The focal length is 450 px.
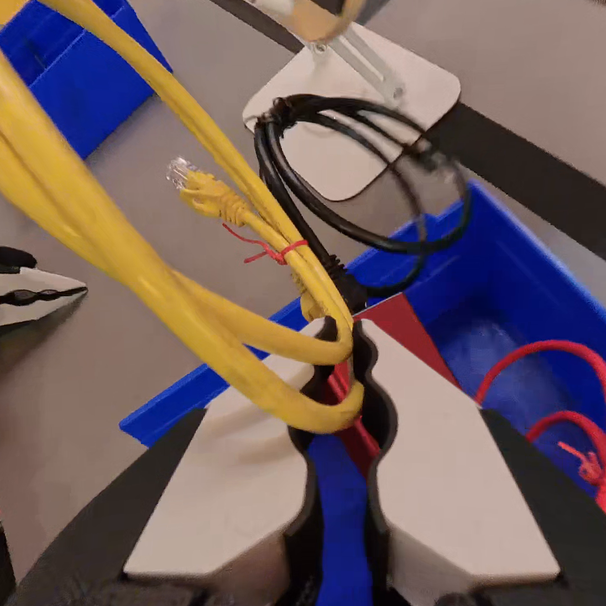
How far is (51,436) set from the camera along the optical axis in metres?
0.487

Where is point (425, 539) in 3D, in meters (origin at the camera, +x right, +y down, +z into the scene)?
(0.019, 0.037, 0.062)

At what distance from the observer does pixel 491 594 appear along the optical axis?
0.176 feet

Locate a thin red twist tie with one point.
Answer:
[272,252]

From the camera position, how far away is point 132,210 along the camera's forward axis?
0.601 metres

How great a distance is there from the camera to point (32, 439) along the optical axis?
1.634 feet

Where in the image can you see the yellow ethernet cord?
[55,180]

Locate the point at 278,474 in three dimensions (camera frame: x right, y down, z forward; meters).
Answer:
(-0.004, 0.031, 0.076)

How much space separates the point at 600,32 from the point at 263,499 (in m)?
0.500

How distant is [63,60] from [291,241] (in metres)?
0.588

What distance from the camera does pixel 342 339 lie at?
0.120 m

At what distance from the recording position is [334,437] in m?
0.331

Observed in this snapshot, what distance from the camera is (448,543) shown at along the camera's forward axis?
61 mm

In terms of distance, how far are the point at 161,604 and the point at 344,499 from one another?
0.919 feet

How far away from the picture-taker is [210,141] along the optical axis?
0.143m
